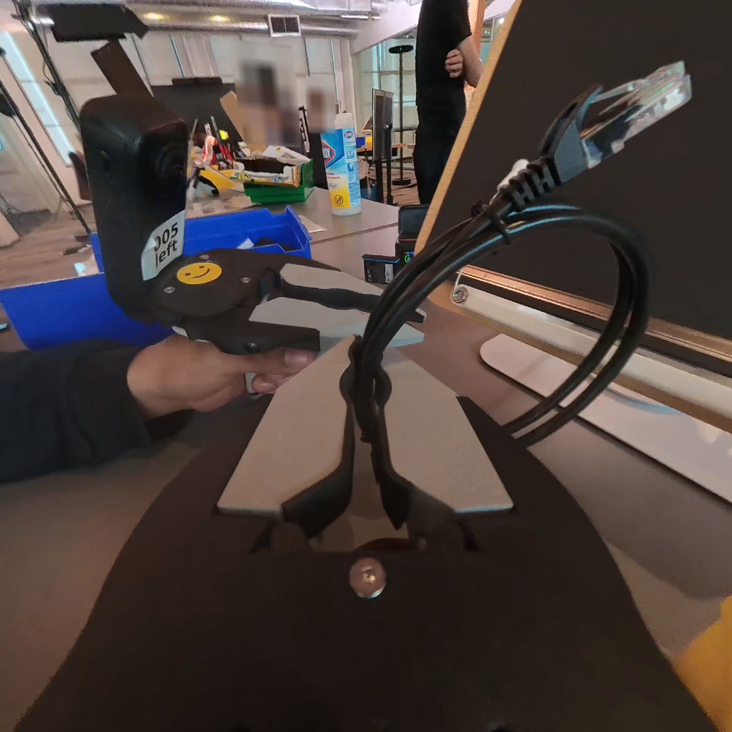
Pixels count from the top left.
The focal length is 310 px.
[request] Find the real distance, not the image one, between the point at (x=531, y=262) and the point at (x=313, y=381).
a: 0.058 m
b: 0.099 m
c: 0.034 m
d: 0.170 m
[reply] d
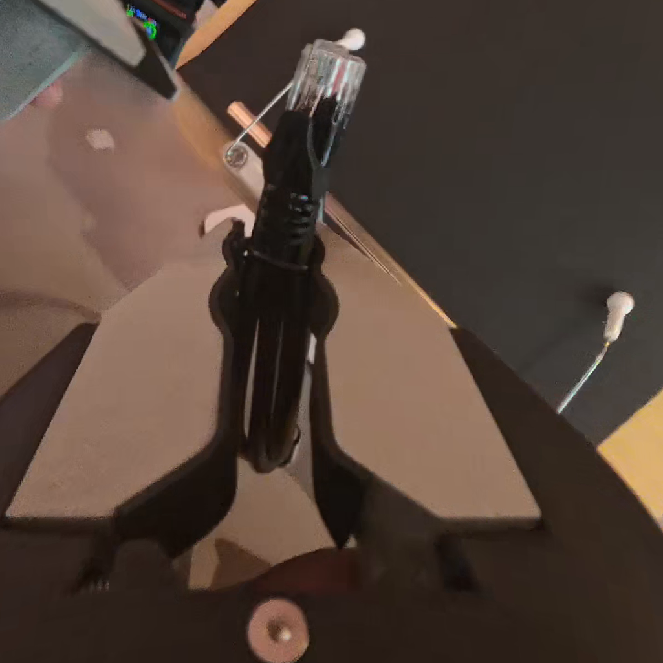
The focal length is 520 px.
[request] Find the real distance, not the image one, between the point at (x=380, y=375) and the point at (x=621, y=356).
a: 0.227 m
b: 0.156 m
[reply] a
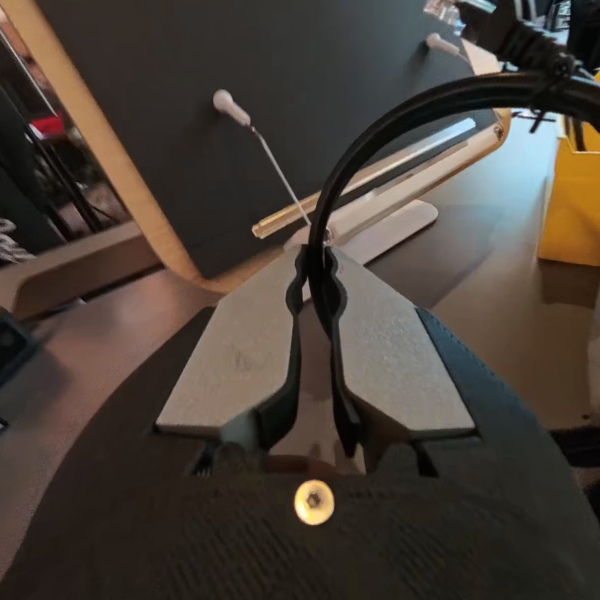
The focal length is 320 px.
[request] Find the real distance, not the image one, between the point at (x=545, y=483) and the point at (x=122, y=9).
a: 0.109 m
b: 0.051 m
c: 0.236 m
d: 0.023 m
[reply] c
